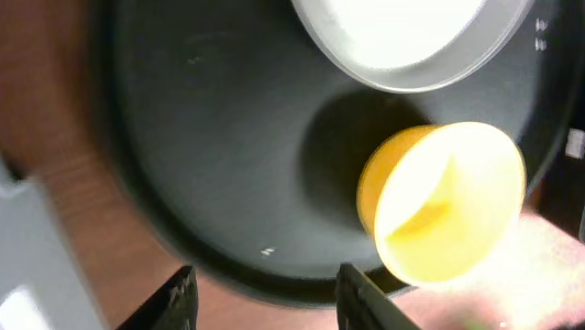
In this picture, how far from the camera is the round black tray at (205, 156)? (Unit: centimetres)
23.2

am i right that point (20, 149) is further from camera than point (532, 290)
Yes or no?
no

How far is point (134, 29) from the round black tray at (205, 156)? (Unit: centimetres)
8.7

